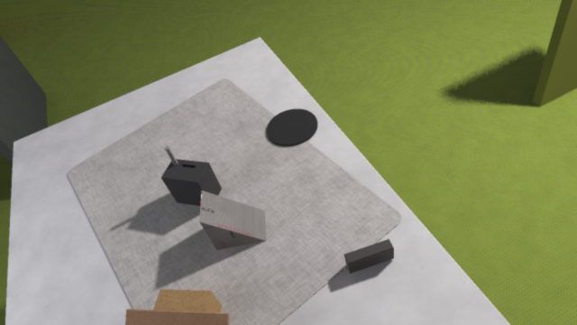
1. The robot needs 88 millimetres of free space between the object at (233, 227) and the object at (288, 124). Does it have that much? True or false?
True.
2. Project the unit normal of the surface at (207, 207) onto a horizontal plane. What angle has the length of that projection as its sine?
45°.
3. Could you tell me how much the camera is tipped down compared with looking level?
46°.
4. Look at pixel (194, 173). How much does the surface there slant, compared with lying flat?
0°.
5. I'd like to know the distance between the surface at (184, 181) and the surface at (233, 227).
112 millimetres.
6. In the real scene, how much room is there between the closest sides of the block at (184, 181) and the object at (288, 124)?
126 millimetres.
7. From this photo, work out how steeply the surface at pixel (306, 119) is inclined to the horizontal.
0°.
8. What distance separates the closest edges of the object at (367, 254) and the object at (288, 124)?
249 millimetres.
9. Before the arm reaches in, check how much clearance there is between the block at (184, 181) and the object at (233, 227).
27 millimetres.
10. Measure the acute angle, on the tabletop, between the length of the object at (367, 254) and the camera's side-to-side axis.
15°.
